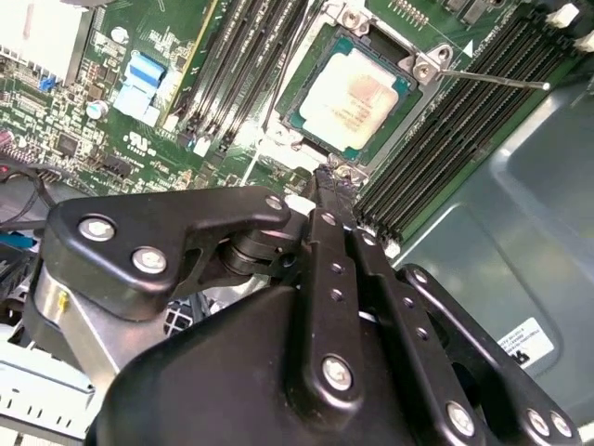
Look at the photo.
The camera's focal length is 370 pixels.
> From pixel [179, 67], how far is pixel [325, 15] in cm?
8.2 cm
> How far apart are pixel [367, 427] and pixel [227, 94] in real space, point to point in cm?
18.2 cm
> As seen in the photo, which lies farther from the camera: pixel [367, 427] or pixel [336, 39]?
Pixel [336, 39]
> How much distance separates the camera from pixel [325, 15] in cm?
18.2 cm
